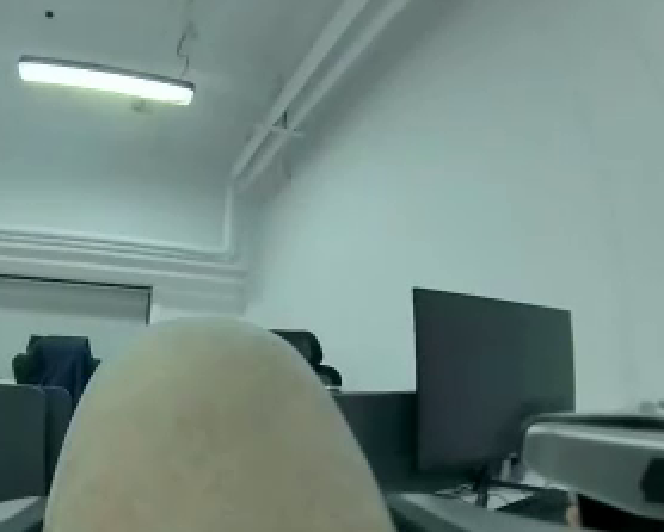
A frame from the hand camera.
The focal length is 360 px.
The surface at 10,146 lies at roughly 2.59m from the camera.
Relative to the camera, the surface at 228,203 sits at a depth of 3.20m.
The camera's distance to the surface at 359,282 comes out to 2.22m.
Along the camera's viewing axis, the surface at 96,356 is 2.88m out.
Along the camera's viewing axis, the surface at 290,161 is 3.22m out.
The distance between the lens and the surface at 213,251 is 3.04m.
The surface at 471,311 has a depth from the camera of 0.82m.
